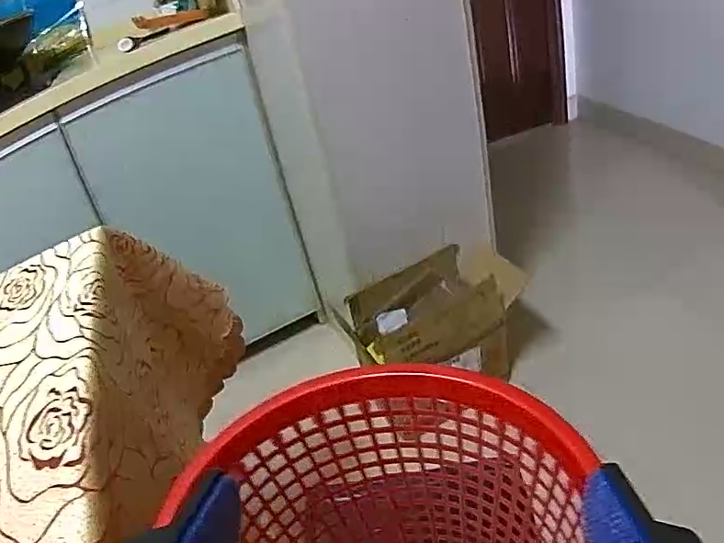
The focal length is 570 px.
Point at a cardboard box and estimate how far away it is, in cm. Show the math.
Pixel: (455, 299)
Endpoints: (349, 297), (506, 314)
Span in pixels = sqrt((506 - 349)^2 + (314 - 297)^2) = 158 px
Physical span ≈ 29.8 cm
Depth = focal length * physical span / span in pixels = 570 * 29.8 / 158 = 107.5 cm
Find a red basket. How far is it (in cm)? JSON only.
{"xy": [363, 474], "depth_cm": 32.6}
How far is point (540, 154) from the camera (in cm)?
199.8
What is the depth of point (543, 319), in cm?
132.2
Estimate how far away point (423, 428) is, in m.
0.31
